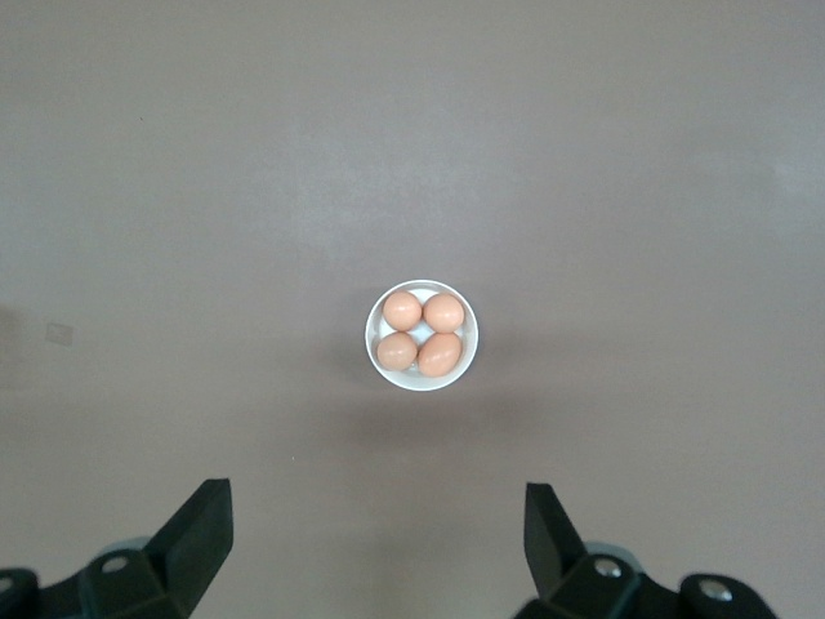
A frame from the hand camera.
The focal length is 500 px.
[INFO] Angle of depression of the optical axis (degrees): 83
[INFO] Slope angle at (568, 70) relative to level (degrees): 0
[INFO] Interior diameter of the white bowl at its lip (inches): 4.4
